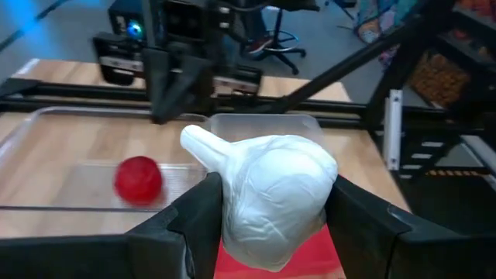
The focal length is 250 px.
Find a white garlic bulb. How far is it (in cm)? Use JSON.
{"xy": [270, 193], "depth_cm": 8.7}
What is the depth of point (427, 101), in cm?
226.2
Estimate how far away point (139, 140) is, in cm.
44.9
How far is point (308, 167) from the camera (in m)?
0.09
